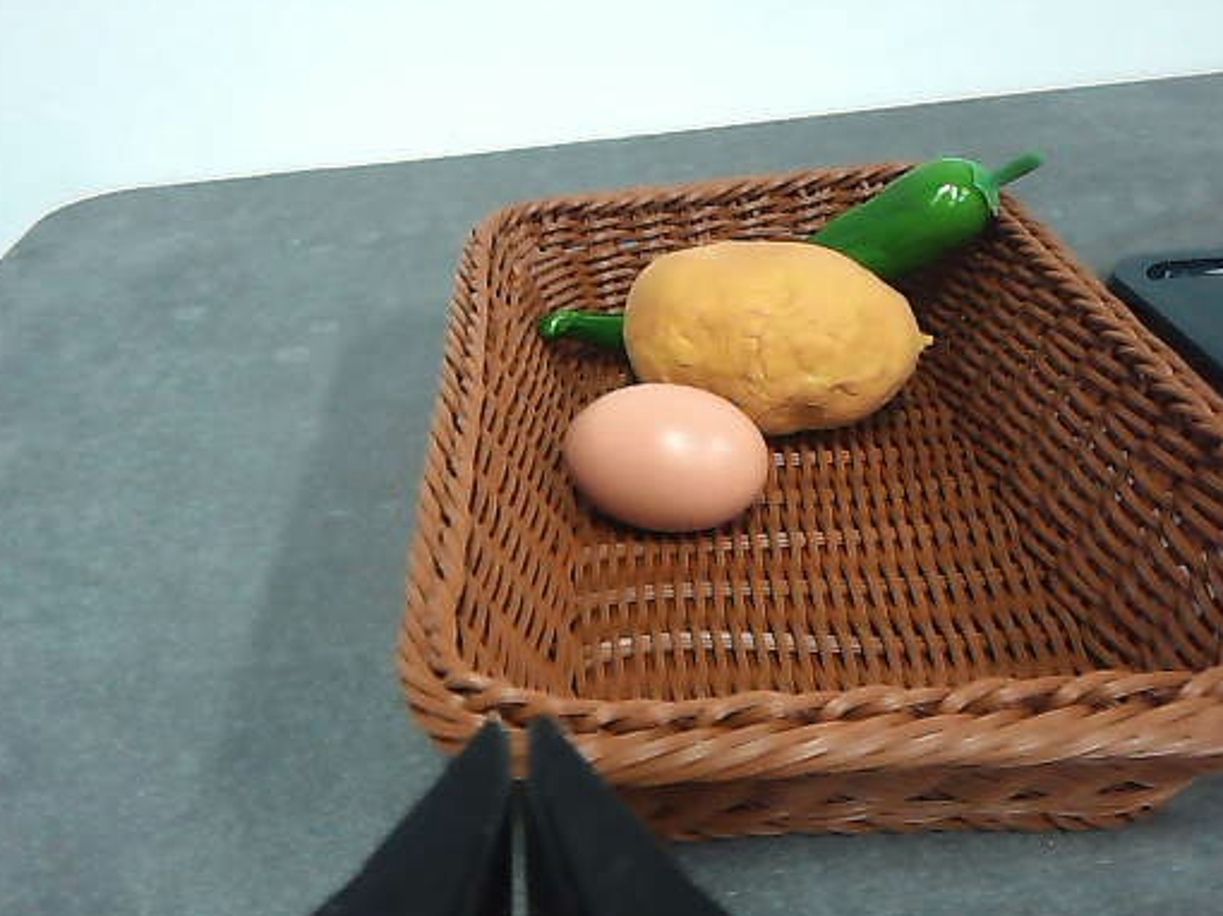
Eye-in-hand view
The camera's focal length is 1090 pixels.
1. Checking: how far is the green pepper at (902, 214) from my camera right now, in centimetres? Number only.
37.5
2. Would the egg at (667, 454) go between two walls 2 cm apart?
Nope.
3. Where along the depth axis is the orange round fruit at (775, 332), counting from the camera, in centimetres? Number only.
32.8
4. the depth at the egg at (667, 454), in centimetres? Number only.
30.5
5. So how far is the green pepper at (902, 214) from the orange round fruit at (775, 332), in centimetres? Number only.
8.6
